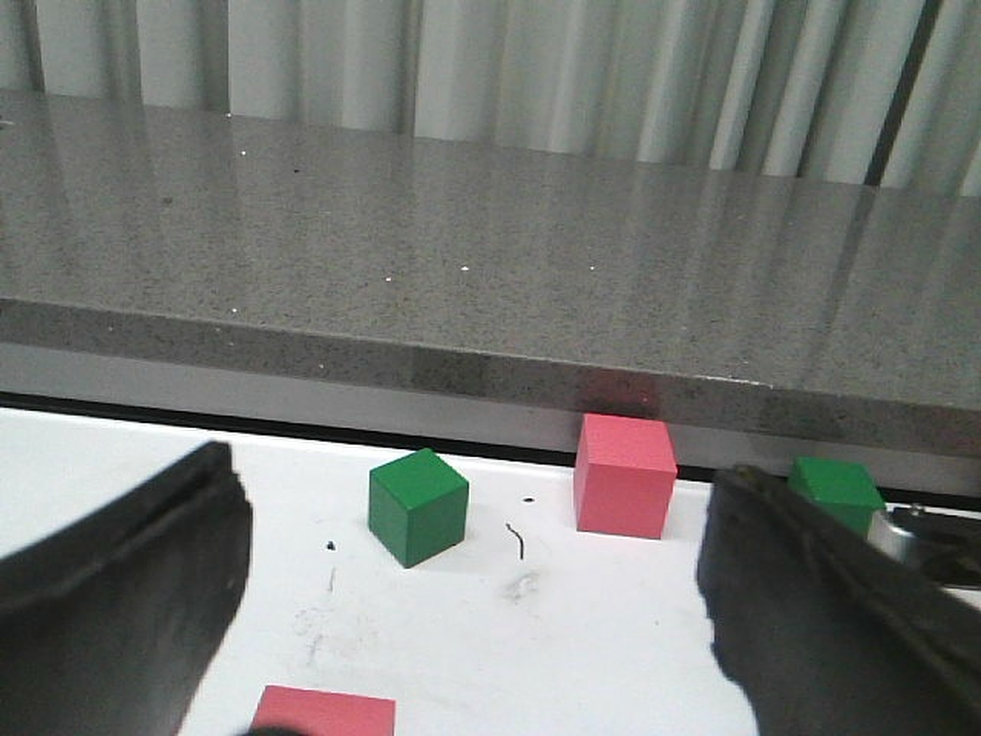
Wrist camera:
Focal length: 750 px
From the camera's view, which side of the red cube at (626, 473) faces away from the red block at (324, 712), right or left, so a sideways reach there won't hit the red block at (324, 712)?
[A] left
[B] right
B
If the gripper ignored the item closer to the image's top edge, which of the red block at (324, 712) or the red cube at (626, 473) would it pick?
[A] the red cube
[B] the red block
B
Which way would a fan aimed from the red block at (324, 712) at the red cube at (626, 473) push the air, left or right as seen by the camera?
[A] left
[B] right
B
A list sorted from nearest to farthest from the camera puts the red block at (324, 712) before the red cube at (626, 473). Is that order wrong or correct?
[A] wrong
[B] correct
B
